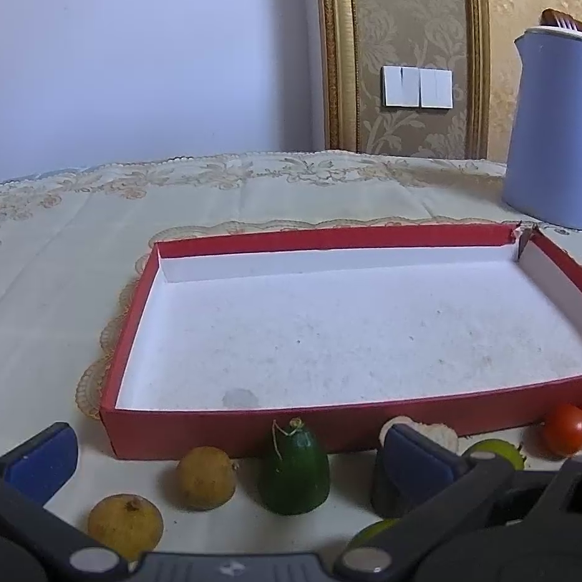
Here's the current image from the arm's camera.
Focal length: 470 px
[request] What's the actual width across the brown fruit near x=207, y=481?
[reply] 0.9 inches
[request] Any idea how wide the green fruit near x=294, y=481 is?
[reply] 1.1 inches
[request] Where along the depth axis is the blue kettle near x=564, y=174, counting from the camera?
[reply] 15.8 inches
